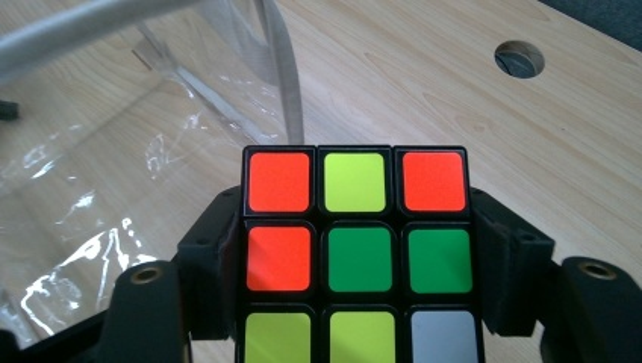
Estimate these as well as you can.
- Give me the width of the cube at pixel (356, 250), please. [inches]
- 0.6 in.
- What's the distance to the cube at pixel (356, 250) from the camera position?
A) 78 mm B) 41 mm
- A) 78 mm
